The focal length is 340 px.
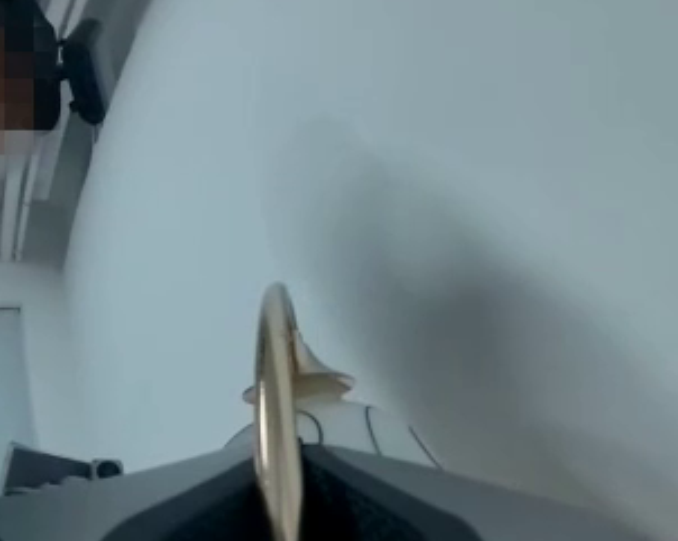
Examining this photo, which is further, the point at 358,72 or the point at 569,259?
the point at 358,72

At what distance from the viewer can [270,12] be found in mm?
599

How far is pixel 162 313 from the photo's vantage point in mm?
838

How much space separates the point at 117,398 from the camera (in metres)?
1.11

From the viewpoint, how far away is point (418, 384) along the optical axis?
0.39m

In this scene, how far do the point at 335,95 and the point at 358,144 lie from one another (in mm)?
101

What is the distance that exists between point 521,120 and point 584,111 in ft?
0.21

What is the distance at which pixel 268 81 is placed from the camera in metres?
0.59

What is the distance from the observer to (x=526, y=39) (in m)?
0.32

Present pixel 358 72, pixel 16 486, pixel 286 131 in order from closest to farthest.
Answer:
pixel 16 486 → pixel 358 72 → pixel 286 131

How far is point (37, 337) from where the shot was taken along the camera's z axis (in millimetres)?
1759

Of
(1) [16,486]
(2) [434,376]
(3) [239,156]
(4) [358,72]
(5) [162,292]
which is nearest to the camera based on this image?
(1) [16,486]

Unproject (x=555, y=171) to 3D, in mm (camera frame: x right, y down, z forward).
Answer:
(218, -99, 308)

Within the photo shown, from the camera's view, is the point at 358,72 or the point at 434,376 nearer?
the point at 434,376

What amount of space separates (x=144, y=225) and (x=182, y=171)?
281 millimetres

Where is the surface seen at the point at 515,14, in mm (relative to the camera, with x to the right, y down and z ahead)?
(209, -295, 320)

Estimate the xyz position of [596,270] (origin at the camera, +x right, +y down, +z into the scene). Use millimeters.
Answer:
(244, -1, 285)

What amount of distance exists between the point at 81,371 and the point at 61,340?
1.776 ft

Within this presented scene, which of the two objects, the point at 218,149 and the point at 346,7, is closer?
the point at 346,7

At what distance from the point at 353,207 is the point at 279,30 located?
42.2cm

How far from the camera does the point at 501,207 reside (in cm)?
34.4

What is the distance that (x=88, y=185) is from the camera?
1.55 metres

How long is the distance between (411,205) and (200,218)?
0.51 meters
